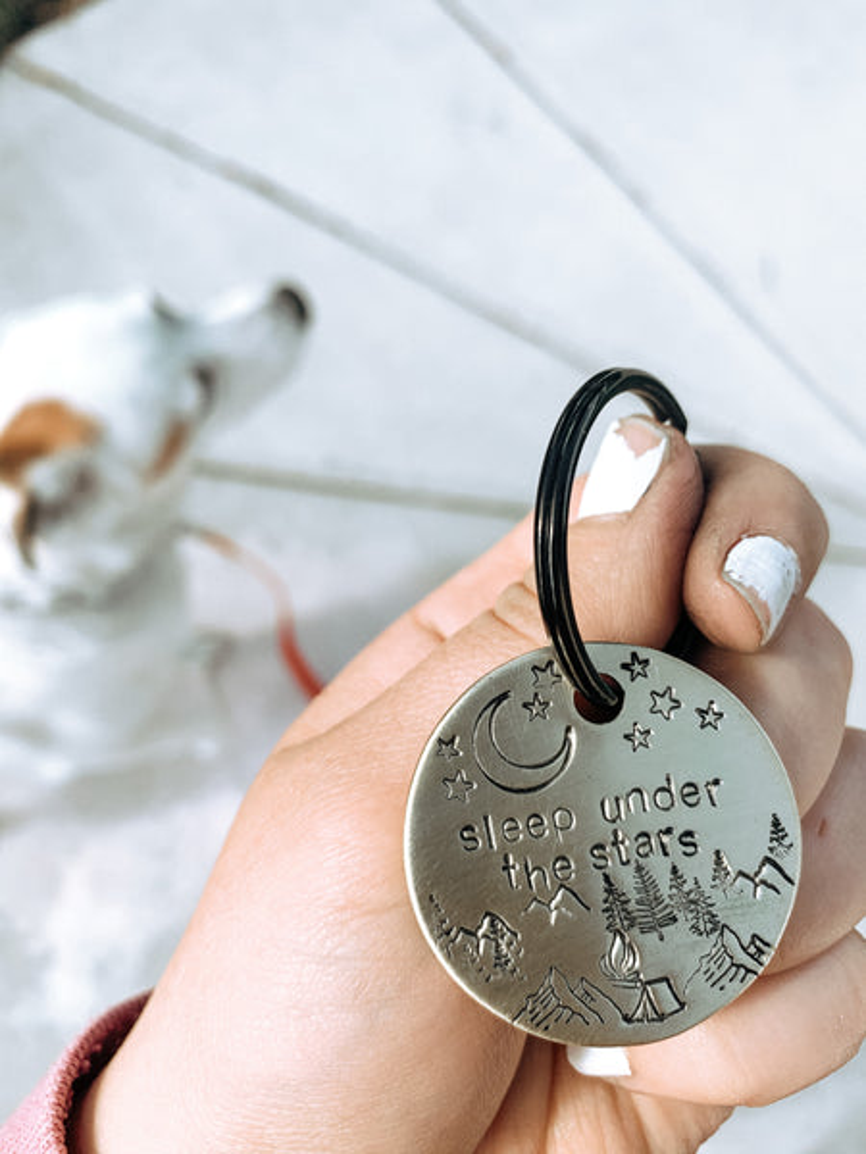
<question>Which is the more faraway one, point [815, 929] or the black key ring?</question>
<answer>point [815, 929]</answer>
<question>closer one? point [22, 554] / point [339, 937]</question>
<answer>point [339, 937]</answer>
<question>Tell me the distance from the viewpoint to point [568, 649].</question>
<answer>17.1 centimeters</answer>
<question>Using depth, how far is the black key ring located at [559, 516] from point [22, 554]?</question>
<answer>10.8 centimeters</answer>
